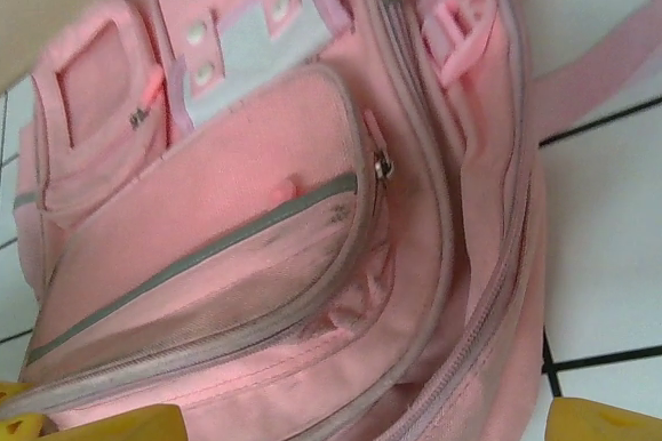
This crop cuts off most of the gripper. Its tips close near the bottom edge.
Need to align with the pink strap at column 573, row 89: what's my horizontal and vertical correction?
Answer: Right 9.8 centimeters; up 5.1 centimeters.
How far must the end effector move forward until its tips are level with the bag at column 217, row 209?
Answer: 14.4 centimeters.
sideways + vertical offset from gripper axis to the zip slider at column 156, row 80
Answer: Left 12.6 centimeters; up 4.8 centimeters.
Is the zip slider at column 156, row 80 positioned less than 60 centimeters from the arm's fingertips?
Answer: Yep.
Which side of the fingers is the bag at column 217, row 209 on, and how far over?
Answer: Left 7.0 centimeters.
